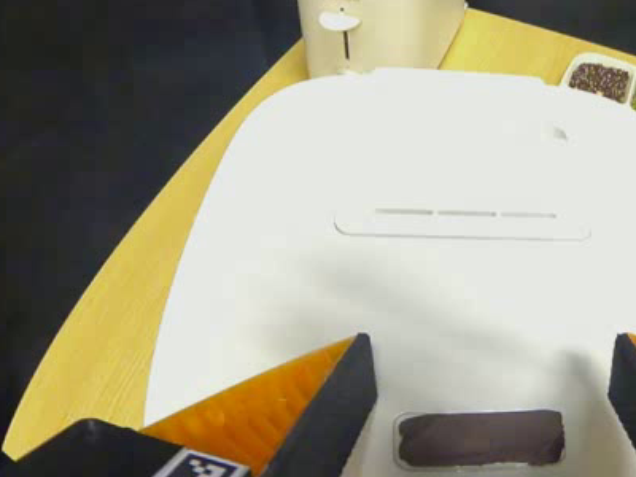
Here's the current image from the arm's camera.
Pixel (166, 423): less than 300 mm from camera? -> yes
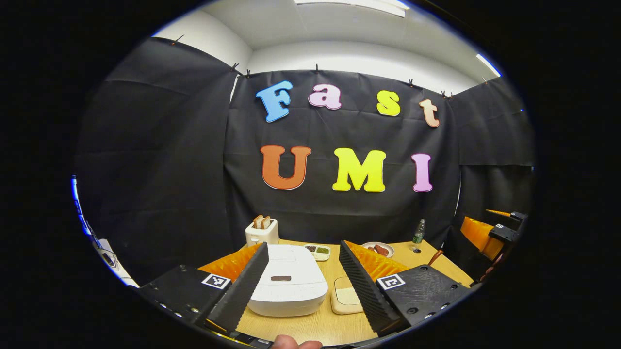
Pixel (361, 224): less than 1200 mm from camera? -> yes
